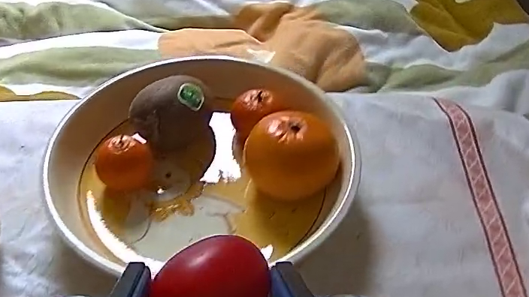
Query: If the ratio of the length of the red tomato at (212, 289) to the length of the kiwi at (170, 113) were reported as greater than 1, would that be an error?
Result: Yes
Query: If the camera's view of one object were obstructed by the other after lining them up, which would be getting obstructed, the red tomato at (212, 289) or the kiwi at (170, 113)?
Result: The kiwi
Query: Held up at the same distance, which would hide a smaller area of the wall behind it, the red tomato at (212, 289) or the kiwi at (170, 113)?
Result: The red tomato
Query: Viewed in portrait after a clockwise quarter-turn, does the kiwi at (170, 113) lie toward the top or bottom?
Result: Top
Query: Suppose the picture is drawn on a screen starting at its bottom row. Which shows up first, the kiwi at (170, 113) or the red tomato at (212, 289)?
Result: The red tomato
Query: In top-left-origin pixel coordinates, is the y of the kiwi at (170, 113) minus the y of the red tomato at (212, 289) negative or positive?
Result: Negative
